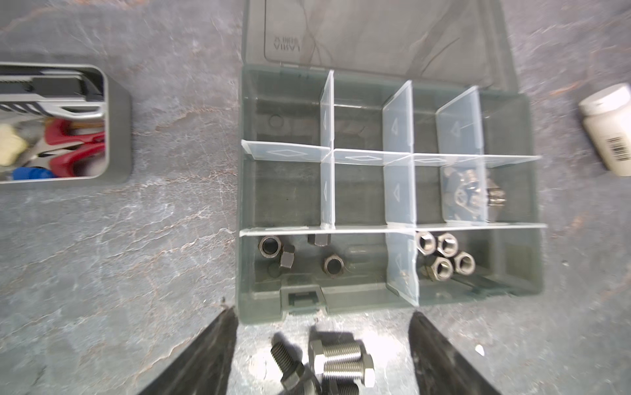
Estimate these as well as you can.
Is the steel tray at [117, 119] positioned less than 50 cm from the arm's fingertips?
yes
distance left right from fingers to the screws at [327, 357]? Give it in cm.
right by 0.6 cm
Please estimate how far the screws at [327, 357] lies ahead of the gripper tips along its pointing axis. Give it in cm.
5.8 cm
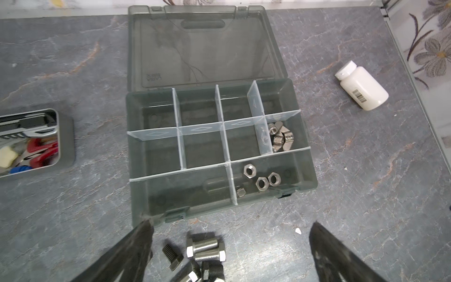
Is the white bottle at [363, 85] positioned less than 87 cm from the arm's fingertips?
yes
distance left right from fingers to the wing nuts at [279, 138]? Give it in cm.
right by 9.7 cm
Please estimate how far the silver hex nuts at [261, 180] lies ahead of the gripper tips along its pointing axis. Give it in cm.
17.1 cm
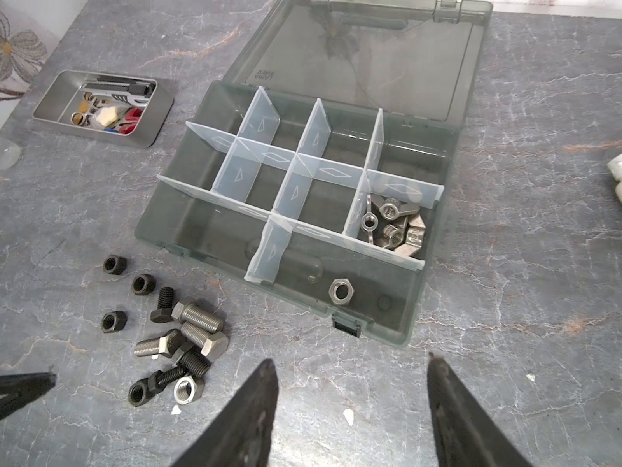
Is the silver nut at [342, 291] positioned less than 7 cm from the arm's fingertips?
no
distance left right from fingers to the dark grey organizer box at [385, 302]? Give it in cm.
right by 3.6 cm
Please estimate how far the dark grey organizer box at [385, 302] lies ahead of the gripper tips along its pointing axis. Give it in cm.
14.1 cm
